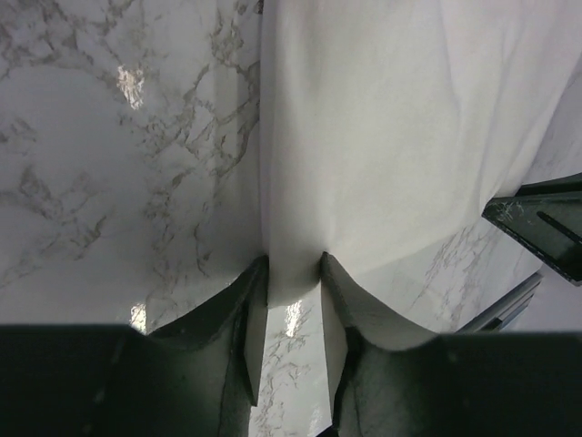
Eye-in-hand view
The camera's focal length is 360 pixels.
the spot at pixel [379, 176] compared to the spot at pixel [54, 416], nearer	The spot at pixel [54, 416]
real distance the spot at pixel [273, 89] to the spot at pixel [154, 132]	0.041 metres
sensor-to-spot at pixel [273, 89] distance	0.118 metres
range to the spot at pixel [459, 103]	0.199 metres
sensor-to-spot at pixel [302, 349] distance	0.206 metres
